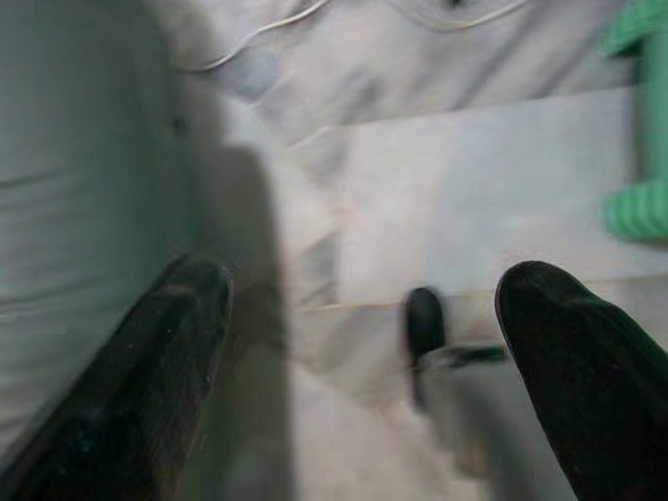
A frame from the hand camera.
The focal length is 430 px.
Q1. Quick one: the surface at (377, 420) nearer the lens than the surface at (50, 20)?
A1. No.

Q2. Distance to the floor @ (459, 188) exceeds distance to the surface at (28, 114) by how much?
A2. Around 0.361m.

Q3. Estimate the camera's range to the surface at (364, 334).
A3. Around 0.695m.

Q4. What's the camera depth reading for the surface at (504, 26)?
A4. Around 0.666m.

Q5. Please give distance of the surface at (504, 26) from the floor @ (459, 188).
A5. Around 0.264m.

